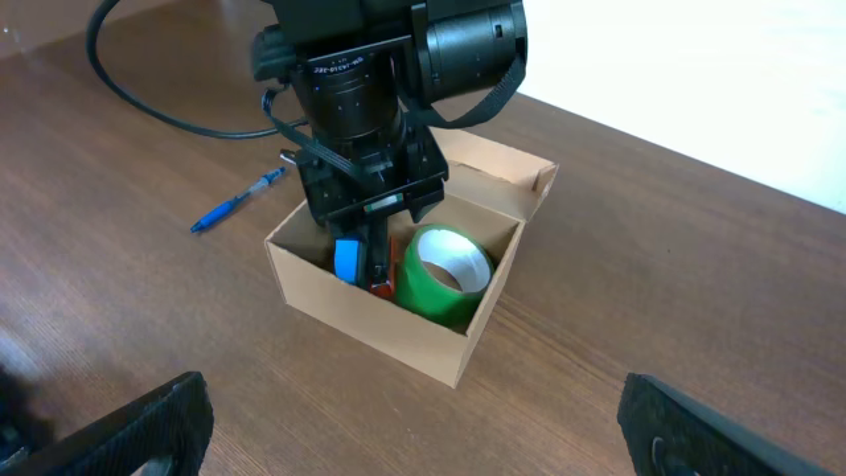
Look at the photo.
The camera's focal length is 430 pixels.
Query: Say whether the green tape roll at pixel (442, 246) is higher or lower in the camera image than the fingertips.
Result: The green tape roll at pixel (442, 246) is higher in the camera image.
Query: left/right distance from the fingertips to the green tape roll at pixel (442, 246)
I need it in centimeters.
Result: Maybe 2.1 centimeters right.
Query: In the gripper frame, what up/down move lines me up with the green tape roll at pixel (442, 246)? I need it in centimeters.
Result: Shift 12.0 centimeters down.
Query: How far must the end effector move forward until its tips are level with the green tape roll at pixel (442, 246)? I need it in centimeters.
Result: 32.3 centimeters or so.
